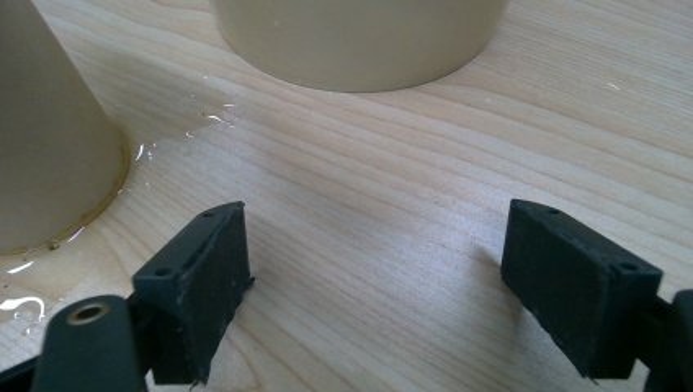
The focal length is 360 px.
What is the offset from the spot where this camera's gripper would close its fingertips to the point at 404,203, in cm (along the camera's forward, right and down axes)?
(0.3, 1.0, -0.4)

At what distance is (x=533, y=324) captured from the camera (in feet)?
0.319

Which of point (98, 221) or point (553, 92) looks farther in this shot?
point (553, 92)

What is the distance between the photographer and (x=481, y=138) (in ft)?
0.423

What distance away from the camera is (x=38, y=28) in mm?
85

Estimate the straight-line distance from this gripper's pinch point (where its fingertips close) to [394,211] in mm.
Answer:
7

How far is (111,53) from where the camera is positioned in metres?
0.151

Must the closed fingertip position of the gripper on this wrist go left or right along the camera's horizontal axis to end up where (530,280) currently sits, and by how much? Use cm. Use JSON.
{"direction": "right", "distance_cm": 3.2}

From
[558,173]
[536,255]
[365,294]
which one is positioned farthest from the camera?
[558,173]

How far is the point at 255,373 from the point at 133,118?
0.337 ft

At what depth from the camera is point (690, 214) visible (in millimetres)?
114

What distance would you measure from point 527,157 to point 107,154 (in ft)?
0.459

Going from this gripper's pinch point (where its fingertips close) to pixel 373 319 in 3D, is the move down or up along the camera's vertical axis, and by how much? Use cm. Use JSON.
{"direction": "down", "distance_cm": 2.7}

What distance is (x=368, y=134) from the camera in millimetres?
129

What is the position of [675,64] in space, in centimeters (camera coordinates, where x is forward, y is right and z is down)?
(14.8, 13.8, -5.5)

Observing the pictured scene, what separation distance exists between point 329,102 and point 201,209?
0.062m

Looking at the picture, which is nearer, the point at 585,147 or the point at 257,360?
the point at 257,360

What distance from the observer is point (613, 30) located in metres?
0.159

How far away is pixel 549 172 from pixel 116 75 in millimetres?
170

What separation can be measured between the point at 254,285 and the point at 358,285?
1.18 inches

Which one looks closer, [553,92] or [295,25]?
[295,25]

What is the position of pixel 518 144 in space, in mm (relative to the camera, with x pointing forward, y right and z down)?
(128, 62, -18)

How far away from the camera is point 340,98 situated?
0.138m

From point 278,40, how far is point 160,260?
9.3 centimetres

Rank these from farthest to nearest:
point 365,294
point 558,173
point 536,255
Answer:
1. point 558,173
2. point 365,294
3. point 536,255

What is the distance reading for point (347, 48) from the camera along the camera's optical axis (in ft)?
0.399

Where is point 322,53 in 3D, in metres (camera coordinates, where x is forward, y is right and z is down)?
(0.125, -0.008, -0.050)
